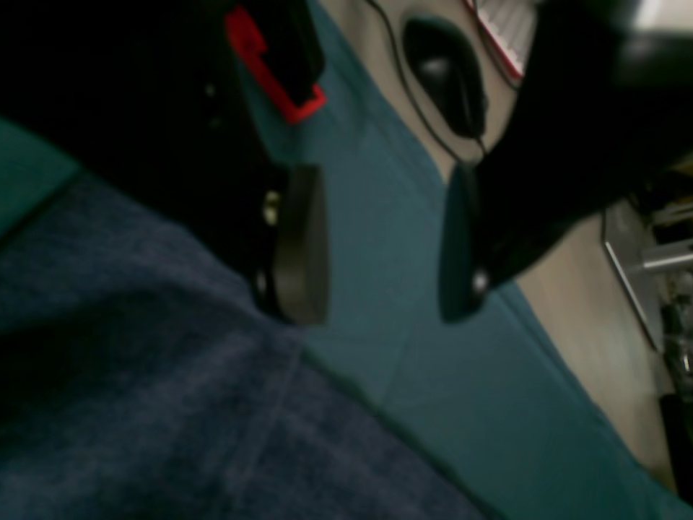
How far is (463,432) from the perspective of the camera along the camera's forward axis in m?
0.224

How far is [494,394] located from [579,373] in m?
0.173

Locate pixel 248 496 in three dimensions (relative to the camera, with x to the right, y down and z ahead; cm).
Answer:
(-3.3, 8.1, 13.6)

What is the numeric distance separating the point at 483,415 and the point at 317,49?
0.237m

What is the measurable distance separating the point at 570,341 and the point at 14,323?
16.71 inches

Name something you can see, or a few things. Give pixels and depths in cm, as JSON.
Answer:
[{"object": "computer mouse", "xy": [447, 72], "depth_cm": 28.6}]

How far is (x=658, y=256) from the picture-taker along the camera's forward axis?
2.113ft

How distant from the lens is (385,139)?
250 mm

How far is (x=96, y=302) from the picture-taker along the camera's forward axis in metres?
0.121

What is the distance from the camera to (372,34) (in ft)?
0.906

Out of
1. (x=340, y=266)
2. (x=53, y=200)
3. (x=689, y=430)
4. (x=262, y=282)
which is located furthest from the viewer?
(x=689, y=430)

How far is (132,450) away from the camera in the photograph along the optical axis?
0.120 m

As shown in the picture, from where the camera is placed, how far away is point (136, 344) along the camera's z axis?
4.94 inches

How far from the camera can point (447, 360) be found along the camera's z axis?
0.764ft

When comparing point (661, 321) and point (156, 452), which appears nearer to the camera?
point (156, 452)

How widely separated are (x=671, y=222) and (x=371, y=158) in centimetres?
91.9

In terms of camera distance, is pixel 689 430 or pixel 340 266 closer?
pixel 340 266

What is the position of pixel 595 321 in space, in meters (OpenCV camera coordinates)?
(0.310, 0.077, 0.451)
